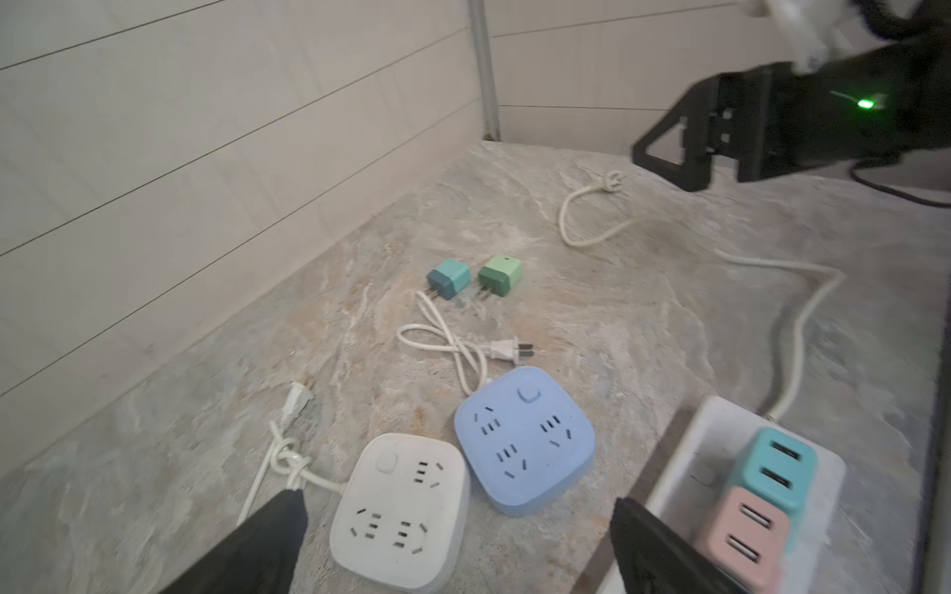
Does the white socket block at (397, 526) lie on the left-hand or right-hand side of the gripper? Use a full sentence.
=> Measured against the claw, the white socket block at (397, 526) lies left.
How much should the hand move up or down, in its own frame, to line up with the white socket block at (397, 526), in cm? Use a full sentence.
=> The up/down move of the end effector in its own frame that lines it up with the white socket block at (397, 526) is 15.2 centimetres down.
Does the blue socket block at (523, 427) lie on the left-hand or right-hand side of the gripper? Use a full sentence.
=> Measured against the claw, the blue socket block at (523, 427) lies right.
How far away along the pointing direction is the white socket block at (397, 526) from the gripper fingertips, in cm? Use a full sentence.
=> In the pointing direction, the distance still to close between the jaws and the white socket block at (397, 526) is 9.3 centimetres.
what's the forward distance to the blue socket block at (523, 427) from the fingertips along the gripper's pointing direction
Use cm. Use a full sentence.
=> Measured along the approach axis, the fingertips are short of the blue socket block at (523, 427) by 14.2 centimetres.
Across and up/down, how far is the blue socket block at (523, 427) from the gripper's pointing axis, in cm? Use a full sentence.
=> Aligning the claw with the blue socket block at (523, 427) in the end effector's frame takes 5.5 centimetres right and 11.0 centimetres down.
